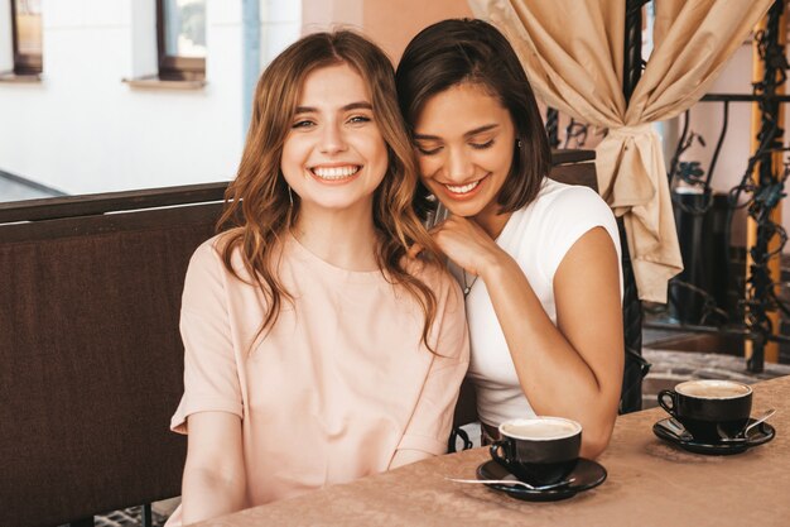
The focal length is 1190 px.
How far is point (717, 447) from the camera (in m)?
1.60
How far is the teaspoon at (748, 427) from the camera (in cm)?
163.4
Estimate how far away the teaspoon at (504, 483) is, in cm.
144.4
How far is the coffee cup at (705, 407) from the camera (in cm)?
158.6
